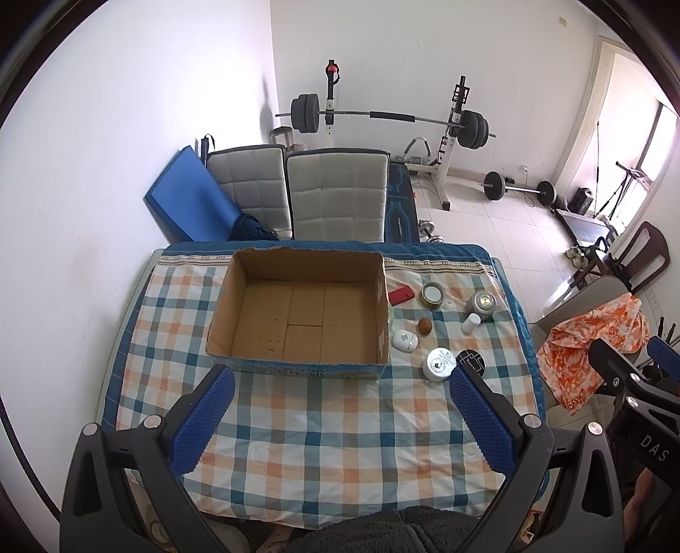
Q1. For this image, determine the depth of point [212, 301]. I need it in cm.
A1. 60 cm or so.

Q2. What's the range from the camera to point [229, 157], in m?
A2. It's roughly 0.94 m from the lens.

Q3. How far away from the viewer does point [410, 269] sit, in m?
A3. Looks like 0.67 m.

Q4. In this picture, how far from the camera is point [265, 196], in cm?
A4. It's about 107 cm away.

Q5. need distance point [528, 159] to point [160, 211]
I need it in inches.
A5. Roughly 119 in in a straight line.

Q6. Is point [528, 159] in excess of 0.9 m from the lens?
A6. Yes.

